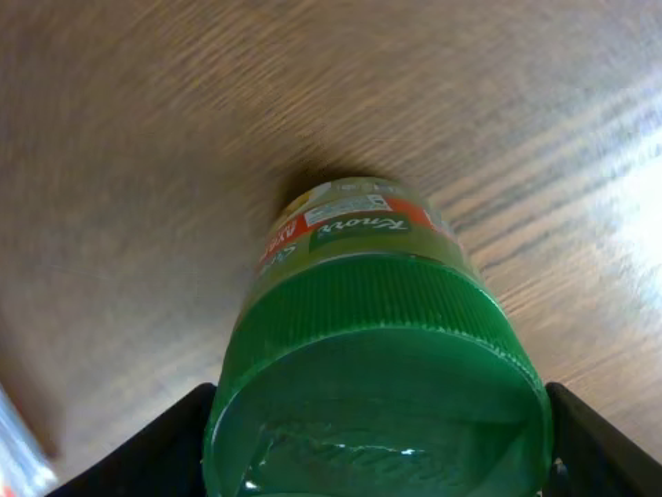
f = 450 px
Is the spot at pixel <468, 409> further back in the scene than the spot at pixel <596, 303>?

no

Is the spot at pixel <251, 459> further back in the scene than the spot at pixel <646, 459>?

yes

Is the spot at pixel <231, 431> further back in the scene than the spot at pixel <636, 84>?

no

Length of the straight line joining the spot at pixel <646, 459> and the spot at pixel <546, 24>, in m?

0.118 metres

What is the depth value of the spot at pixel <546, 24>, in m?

0.126 metres

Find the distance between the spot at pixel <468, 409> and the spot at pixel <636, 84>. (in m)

0.122 metres

